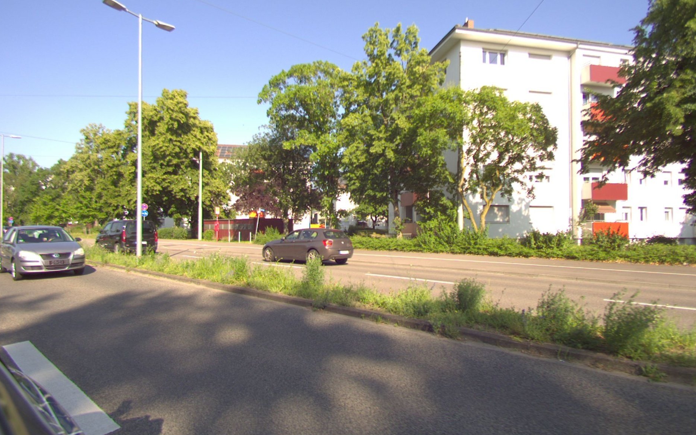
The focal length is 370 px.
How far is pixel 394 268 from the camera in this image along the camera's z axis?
1429 centimetres

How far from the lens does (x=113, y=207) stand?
1951 inches

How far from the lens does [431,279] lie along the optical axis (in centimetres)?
1052

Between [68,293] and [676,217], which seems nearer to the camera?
[68,293]

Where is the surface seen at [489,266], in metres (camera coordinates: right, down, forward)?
(5.10, 1.72, 13.56)

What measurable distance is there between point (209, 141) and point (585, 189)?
3768cm

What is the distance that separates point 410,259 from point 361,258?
176 inches

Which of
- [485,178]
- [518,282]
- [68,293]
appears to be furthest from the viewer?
[485,178]

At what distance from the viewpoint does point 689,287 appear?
9186 millimetres

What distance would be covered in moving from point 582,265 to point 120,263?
16.4 m

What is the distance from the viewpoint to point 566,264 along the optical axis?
13.9 meters

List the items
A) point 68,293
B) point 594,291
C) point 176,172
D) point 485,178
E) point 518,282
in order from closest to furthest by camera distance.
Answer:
point 68,293 < point 594,291 < point 518,282 < point 485,178 < point 176,172

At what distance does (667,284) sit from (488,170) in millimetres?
12948

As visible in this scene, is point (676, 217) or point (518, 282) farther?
point (676, 217)

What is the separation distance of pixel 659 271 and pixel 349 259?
9521mm

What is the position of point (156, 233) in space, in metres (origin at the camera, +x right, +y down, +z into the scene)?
(-9.11, 0.72, 17.56)

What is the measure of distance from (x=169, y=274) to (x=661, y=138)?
17.1 meters

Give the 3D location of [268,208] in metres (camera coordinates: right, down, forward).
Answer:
(-10.69, -1.12, 50.26)

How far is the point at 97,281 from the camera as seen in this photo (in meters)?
10.3

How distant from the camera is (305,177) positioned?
3142cm

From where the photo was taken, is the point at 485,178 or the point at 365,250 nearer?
the point at 365,250

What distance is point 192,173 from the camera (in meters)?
42.9

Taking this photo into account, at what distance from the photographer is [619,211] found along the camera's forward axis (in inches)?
1071
